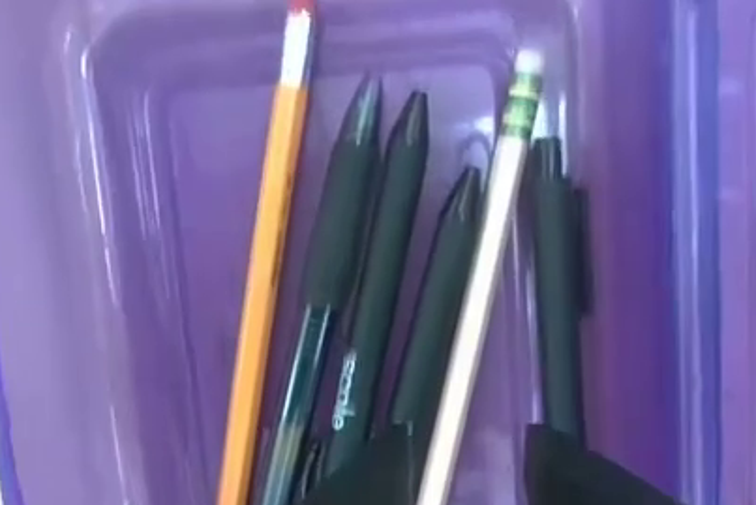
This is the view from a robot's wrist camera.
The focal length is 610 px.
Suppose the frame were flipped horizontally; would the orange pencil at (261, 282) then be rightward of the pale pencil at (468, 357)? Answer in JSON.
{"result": "yes"}
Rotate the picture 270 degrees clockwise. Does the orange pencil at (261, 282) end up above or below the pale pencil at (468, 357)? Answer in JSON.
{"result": "below"}
